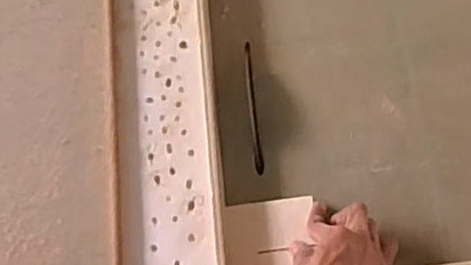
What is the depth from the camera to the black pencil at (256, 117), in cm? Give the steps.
Edge pixels: (246, 42), (261, 176)
True size parallel to the image plane ≈ 14.8 cm
Apparent size = √((261 − 246)² + (176 − 42)²) = 135 px
Focal length ≈ 660 px
Distance from the camera = focal length × true size ÷ apparent size = 660 × 14.8 ÷ 135 = 72.4 cm
